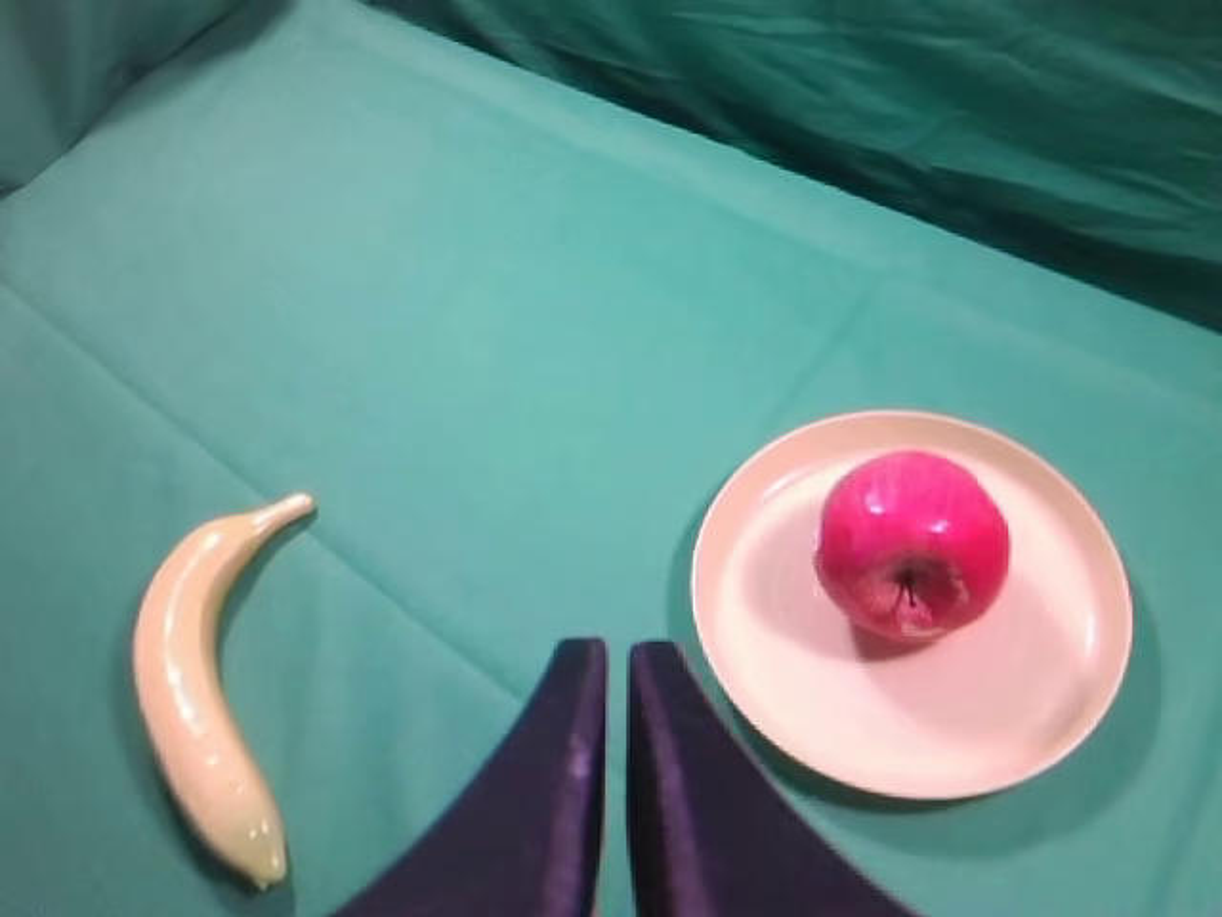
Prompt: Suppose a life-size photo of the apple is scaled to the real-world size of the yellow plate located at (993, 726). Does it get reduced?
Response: no

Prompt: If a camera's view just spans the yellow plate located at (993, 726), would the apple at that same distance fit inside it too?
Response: yes

